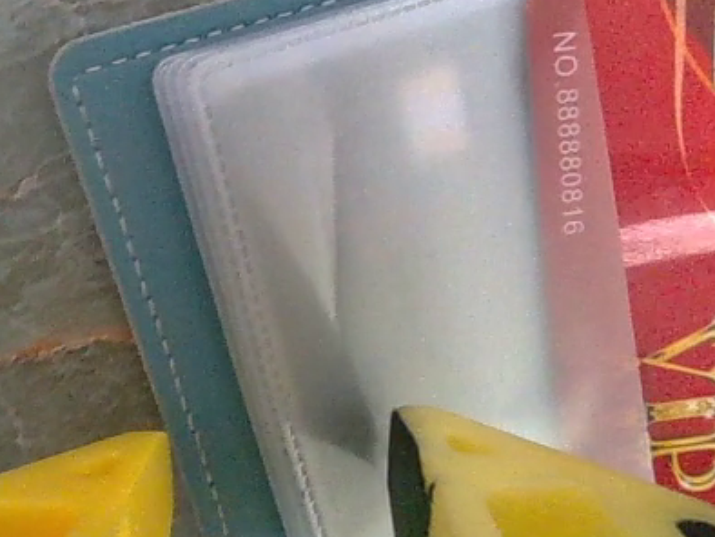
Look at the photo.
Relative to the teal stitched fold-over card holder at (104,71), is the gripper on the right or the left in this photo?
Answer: Right.
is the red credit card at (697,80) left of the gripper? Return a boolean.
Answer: False
